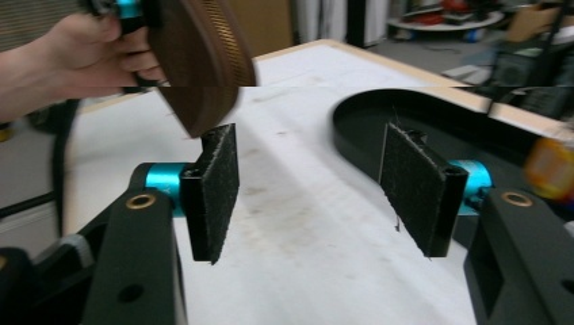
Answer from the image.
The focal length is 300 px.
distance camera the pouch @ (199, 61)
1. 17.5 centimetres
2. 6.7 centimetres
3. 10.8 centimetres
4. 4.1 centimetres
1. 17.5 centimetres
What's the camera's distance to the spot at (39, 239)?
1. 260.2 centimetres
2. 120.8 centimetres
2. 120.8 centimetres
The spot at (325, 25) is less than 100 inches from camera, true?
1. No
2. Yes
2. Yes
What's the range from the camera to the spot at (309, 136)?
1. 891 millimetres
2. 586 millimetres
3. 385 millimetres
3. 385 millimetres
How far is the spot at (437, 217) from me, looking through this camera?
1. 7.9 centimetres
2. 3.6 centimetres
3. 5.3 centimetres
1. 7.9 centimetres
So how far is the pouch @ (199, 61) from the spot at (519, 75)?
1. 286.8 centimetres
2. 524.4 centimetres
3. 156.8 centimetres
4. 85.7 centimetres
3. 156.8 centimetres
